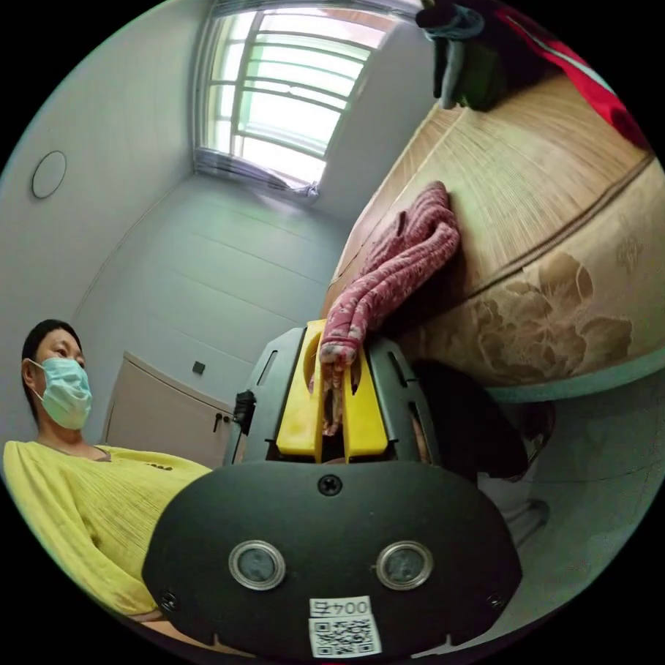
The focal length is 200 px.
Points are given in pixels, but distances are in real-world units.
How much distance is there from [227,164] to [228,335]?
2.304 m

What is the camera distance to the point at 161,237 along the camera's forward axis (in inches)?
66.12

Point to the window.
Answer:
(289, 98)

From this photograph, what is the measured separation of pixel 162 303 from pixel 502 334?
229.0 cm

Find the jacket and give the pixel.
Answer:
(399, 267)

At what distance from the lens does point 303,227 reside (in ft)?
7.508

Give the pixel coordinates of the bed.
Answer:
(568, 325)

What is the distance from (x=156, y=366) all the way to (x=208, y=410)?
0.625 meters

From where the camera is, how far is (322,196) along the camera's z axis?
2.253m

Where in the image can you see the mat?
[538, 172]

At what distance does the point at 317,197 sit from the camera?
7.447 ft

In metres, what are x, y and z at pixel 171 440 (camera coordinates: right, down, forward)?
(-1.395, 0.934, 1.291)

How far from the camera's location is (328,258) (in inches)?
89.64

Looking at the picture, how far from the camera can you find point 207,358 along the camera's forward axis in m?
1.594

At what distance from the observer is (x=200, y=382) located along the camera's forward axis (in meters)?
1.528

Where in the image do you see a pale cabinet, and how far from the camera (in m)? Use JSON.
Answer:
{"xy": [166, 428], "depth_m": 1.305}

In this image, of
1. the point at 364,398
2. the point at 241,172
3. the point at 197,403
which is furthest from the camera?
the point at 241,172

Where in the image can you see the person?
(77, 494)

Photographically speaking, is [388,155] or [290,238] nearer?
[388,155]

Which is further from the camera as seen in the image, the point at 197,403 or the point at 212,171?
the point at 212,171

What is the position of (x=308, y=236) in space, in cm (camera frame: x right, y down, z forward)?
(-29.1, -114.0, 227.1)

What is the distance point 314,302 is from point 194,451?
181.9 centimetres

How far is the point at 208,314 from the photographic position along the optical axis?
1.684 m
